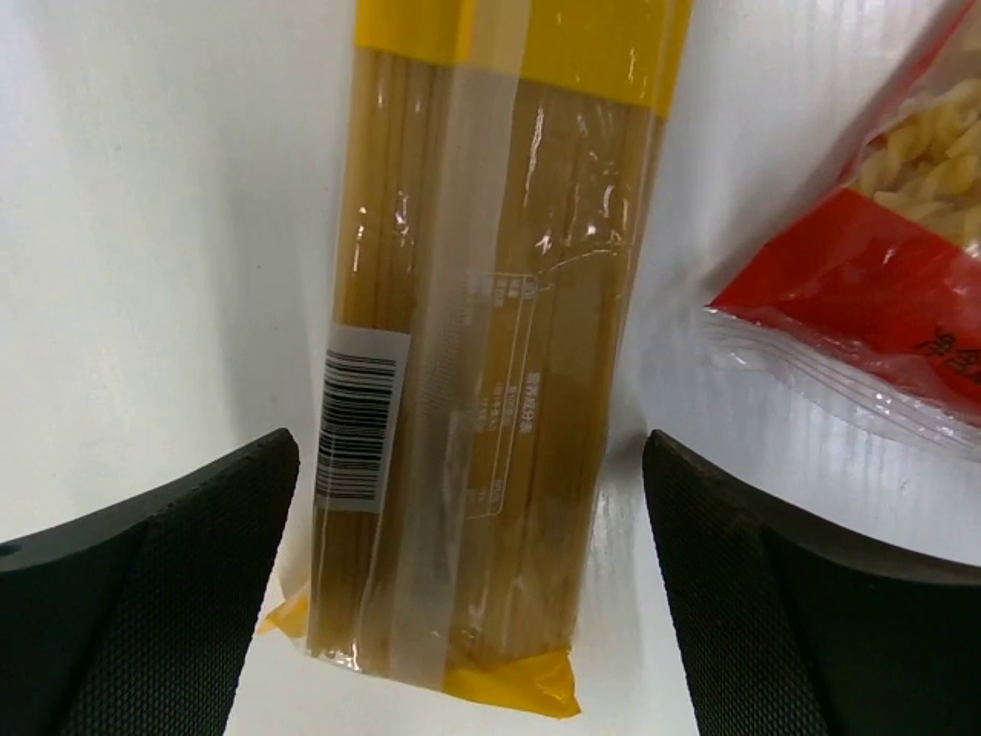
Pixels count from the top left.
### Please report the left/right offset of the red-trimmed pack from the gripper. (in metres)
0.076 m to the right.

